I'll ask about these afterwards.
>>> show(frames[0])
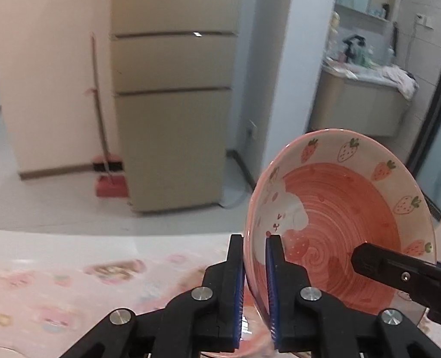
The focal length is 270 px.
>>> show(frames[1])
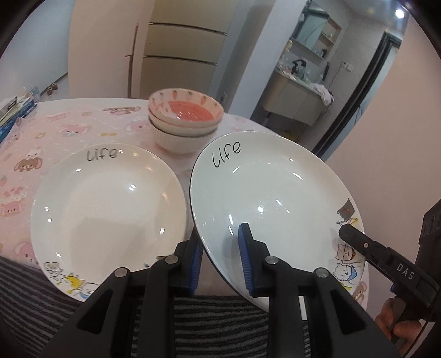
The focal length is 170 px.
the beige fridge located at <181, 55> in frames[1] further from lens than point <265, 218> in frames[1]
yes

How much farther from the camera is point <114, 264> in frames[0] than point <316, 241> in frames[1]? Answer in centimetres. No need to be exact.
23

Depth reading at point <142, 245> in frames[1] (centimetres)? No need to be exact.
16

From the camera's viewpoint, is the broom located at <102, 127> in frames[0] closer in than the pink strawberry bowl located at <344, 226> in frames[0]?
no

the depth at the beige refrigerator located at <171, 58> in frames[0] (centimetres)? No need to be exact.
98

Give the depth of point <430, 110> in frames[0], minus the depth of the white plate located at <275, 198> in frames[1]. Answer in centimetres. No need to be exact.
125

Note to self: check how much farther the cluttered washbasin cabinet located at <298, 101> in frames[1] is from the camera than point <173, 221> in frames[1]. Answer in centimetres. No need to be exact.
123

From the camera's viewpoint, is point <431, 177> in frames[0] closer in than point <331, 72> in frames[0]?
no

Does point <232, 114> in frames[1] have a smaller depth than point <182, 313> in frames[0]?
no

